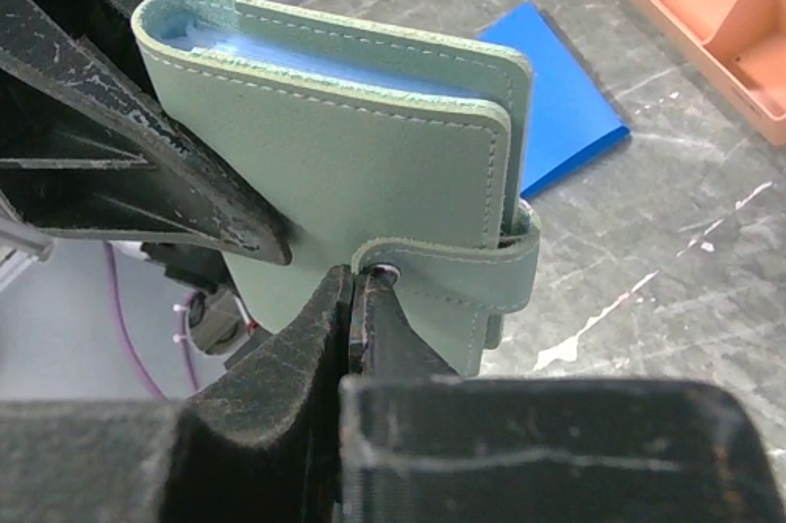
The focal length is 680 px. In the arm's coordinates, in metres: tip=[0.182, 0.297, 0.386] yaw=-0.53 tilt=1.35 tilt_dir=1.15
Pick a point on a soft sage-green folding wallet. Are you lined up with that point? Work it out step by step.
Soft sage-green folding wallet: pixel (363, 116)
Going straight down, the gripper lands at: (640, 447)
Gap right in the picture: about 0.022 m, ignoring height (the point only appears left of the landing spot because of the viewpoint)
Gap up in the picture: about 0.015 m
Picture right, in the arm's axes = (cos(yaw), sin(yaw)) = (cos(-0.53), sin(-0.53)) = (0.863, -0.506)
Picture up, in the arm's axes = (-sin(yaw), cos(yaw)) = (0.506, 0.863)
Move = gap right * picture right + gap up * picture up = 0.022 * (0.863, -0.506) + 0.015 * (0.506, 0.863) = (0.027, 0.002) m
Target = tip + move = (0.182, 0.297) + (0.027, 0.002) = (0.209, 0.299) m
Distance to move = sqrt(0.027^2 + 0.002^2) = 0.027 m
Lined up (within 0.02 m)? 0.027 >= 0.02, so no
